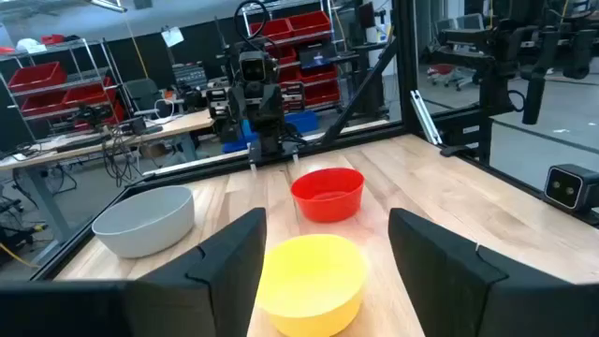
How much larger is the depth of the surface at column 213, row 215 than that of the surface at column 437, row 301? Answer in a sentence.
Along the depth axis, the surface at column 213, row 215 lies beyond the surface at column 437, row 301 by 50.3 cm.
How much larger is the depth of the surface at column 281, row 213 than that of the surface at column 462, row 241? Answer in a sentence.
Along the depth axis, the surface at column 281, row 213 lies beyond the surface at column 462, row 241 by 46.5 cm.
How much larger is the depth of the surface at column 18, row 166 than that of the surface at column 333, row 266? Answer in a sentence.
Along the depth axis, the surface at column 18, row 166 lies beyond the surface at column 333, row 266 by 168.6 cm.
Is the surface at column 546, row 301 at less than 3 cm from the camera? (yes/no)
No.
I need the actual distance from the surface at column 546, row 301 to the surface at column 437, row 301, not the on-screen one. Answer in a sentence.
The distance of the surface at column 546, row 301 from the surface at column 437, row 301 is about 3.3 cm.
